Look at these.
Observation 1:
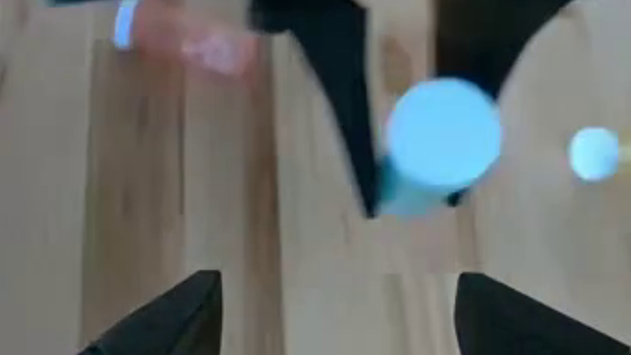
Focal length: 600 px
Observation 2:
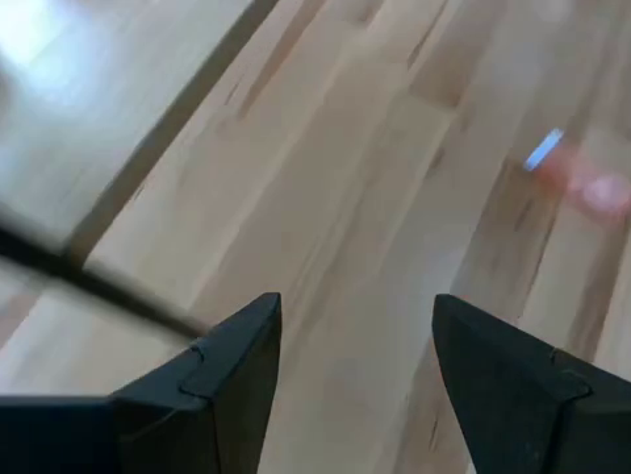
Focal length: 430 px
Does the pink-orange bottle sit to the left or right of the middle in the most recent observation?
right
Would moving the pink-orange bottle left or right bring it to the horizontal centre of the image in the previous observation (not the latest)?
right
